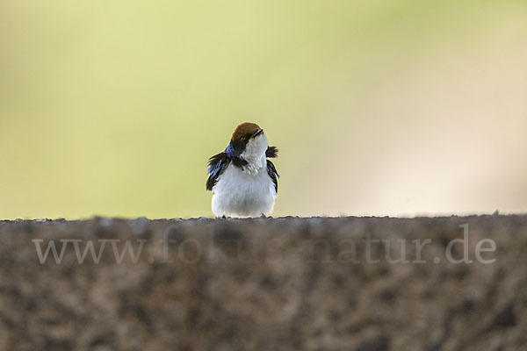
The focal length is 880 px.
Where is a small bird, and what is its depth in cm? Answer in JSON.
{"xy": [243, 175], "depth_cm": 69.0}
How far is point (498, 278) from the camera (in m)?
0.385
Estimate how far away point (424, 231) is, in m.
0.382
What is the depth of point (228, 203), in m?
0.692
